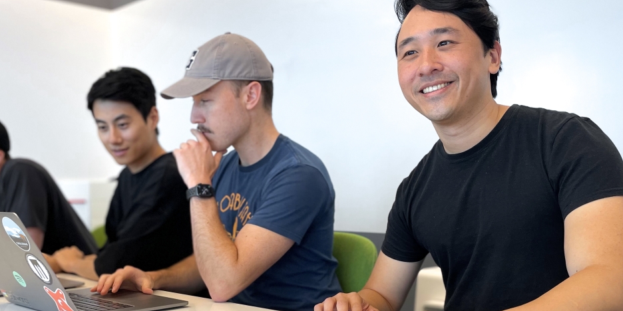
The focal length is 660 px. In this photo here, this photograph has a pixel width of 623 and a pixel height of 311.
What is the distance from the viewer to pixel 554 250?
1.32m

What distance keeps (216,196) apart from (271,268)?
1.31ft

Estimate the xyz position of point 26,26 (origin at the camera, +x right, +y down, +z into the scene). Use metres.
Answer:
(-1.82, -0.83, 4.16)

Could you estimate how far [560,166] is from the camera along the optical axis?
1.26 metres

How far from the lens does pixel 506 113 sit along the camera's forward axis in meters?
1.44

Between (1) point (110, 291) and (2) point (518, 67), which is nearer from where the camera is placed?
(1) point (110, 291)

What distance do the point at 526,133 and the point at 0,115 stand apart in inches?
139

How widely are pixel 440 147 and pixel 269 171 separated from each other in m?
0.56

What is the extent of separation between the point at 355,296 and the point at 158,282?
0.74 meters

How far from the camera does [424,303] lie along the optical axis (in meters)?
2.62

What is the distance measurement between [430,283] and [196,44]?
192cm

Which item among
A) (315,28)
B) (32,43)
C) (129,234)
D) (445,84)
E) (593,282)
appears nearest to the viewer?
(593,282)

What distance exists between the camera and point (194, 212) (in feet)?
5.79

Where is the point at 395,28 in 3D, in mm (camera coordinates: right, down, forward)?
(333, -503, 2611)

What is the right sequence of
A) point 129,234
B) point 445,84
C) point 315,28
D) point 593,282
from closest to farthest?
point 593,282, point 445,84, point 129,234, point 315,28

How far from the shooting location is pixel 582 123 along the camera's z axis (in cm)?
129

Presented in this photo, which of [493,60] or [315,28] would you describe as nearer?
[493,60]

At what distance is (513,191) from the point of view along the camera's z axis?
135 cm

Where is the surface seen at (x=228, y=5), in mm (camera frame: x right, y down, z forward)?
(-438, -793, 3458)

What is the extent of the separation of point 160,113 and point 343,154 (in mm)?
1497

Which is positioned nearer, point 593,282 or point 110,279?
point 593,282

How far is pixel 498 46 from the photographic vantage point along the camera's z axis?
5.07 feet

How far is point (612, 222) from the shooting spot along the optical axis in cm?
114
